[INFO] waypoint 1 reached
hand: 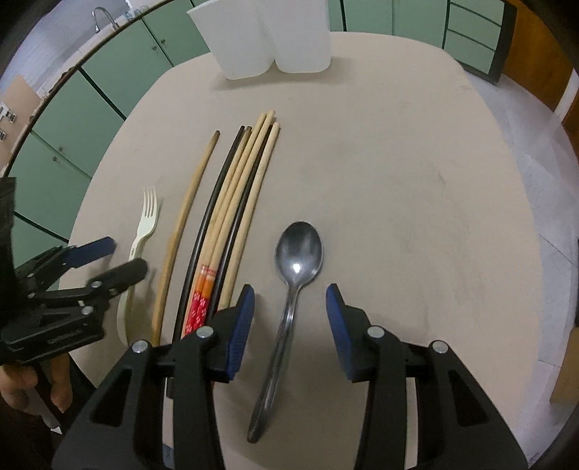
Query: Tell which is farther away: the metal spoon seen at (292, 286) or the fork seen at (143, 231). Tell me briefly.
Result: The fork, I'd say.
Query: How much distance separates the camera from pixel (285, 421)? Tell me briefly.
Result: It's 102mm away.
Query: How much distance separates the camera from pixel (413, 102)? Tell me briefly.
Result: Roughly 163mm.
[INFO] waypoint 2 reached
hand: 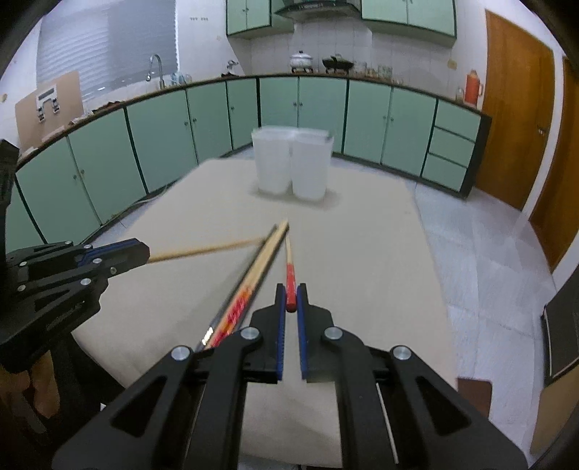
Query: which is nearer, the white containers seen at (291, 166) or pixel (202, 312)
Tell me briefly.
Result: It looks like pixel (202, 312) is nearer.
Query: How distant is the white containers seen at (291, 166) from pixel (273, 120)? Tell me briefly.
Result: I get 1948mm.
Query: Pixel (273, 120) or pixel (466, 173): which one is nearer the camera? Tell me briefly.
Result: That's pixel (466, 173).
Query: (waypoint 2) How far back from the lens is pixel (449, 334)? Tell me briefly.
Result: Looks like 211mm.
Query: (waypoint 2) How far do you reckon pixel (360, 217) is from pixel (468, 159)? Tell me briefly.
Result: Roughly 1621mm in a straight line.
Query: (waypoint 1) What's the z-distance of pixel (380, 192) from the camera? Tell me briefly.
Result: 140mm, roughly.
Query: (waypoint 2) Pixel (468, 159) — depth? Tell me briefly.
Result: Depth: 1240mm.
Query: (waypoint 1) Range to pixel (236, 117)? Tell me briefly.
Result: 197mm from the camera.
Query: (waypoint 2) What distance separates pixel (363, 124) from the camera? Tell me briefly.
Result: Close to 1604mm.
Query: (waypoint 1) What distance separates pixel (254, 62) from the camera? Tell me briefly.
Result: The depth is 229mm.
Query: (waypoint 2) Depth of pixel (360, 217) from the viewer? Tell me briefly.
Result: Roughly 392mm.
